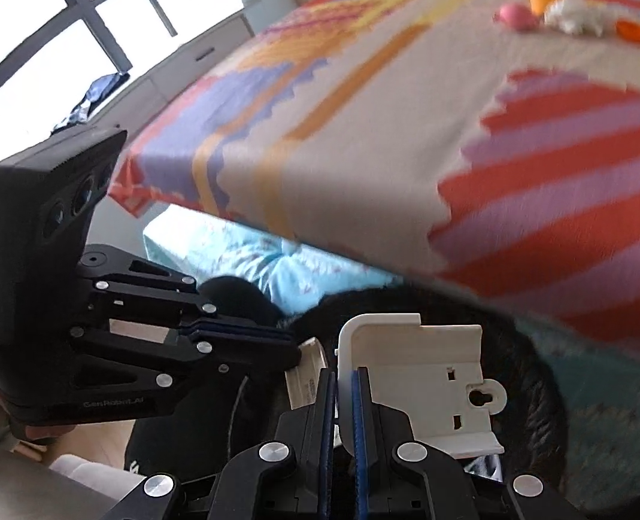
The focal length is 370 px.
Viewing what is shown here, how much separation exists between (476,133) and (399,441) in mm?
154

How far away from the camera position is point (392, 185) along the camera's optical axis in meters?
0.17

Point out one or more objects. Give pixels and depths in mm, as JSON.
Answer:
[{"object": "white plastic bracket", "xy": [422, 377], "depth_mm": 131}, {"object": "bag", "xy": [524, 383], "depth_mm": 187}]

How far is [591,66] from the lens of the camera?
170mm

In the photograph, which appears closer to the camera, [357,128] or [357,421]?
[357,421]

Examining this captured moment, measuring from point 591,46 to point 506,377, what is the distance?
25.4cm

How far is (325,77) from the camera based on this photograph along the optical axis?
11.00 inches

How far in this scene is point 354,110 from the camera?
8.88 inches

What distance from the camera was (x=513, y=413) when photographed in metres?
0.19

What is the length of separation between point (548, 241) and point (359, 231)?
9.8 centimetres

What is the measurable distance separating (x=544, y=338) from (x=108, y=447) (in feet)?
4.49

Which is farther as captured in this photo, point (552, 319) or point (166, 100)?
point (166, 100)

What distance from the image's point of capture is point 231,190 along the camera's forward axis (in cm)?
25.9

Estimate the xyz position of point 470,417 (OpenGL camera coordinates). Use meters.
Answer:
(0.056, -0.058, -0.121)

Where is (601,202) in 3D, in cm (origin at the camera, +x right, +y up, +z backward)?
(11.3, 2.7, -11.6)

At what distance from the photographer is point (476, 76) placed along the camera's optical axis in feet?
0.66

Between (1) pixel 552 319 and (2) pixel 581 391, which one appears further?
(2) pixel 581 391

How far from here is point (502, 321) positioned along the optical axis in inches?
8.50
